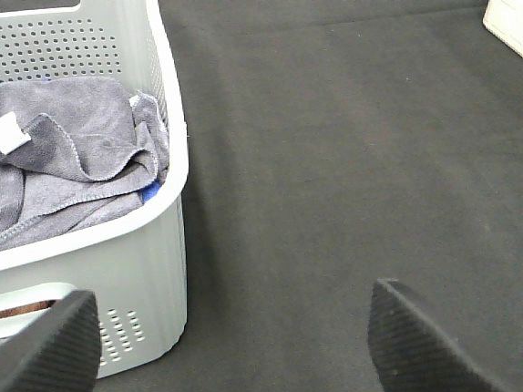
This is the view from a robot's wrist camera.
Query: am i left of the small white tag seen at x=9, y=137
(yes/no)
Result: No.
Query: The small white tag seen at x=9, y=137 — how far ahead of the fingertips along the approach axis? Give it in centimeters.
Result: 26.6 centimeters.
